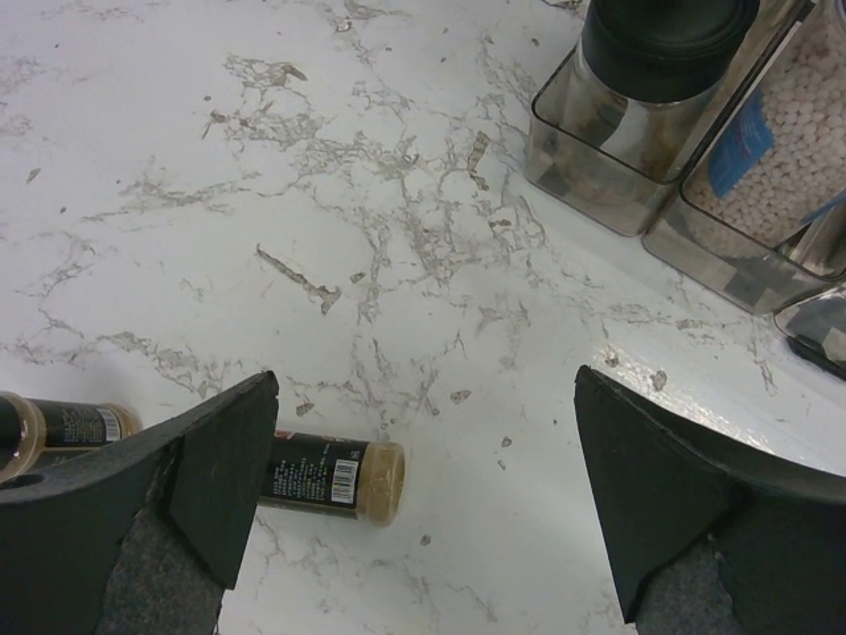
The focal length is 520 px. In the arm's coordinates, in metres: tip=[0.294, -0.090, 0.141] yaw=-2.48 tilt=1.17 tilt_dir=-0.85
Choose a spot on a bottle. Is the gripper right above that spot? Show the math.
Bottle: at (324, 475)
Going straight down, the gripper lands at: (464, 424)
Offset right in the picture ~ -0.062 m
Offset up in the picture ~ -0.025 m
Picture right, in the arm's axes = (cos(yaw), sin(yaw)) = (cos(-2.48), sin(-2.48)) = (-0.789, -0.614)
Picture up, in the arm's axes = (-sin(yaw), cos(yaw)) = (0.614, -0.789)
Move = offset right * picture right + offset up * picture up = -0.062 * (-0.789, -0.614) + (-0.025) * (0.614, -0.789) = (0.034, 0.058) m
Target = tip + move = (0.294, -0.090) + (0.034, 0.058) = (0.328, -0.032) m
Distance to move = sqrt(0.034**2 + 0.058**2) = 0.067 m
Lined up (within 0.02 m)? 0.067 >= 0.02, so no
